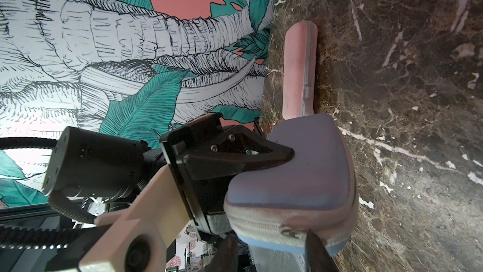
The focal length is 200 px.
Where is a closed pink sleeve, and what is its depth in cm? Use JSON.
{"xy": [295, 67], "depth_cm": 37.0}
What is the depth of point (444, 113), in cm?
19.0
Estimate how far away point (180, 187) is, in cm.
17.4
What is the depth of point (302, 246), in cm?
10.5
